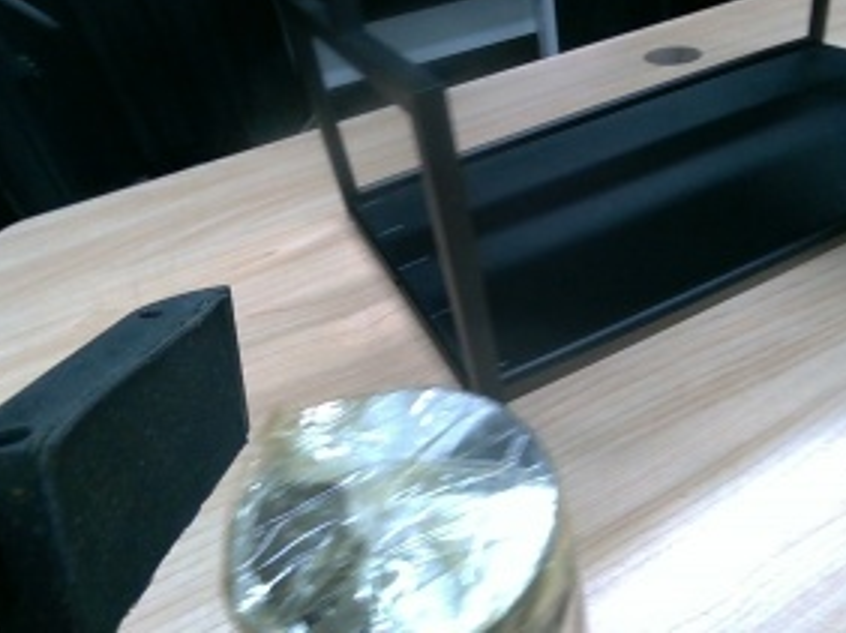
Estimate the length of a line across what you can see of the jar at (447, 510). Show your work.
Real size ≈ 5.0 cm
Edge pixels: (235, 510), (562, 510)
Apparent size = 562 − 235 = 327 px
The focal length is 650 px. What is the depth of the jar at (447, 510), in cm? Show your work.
Distance = focal length × real size / apparent size = 650 × 5.0 / 327 = 9.9 cm
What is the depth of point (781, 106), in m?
0.379
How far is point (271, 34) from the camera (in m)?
1.870
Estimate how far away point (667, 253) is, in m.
0.280
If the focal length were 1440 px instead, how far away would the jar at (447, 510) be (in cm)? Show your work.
Distance = focal length × real size / apparent size = 1440 × 5.0 / 327 = 22.0 cm
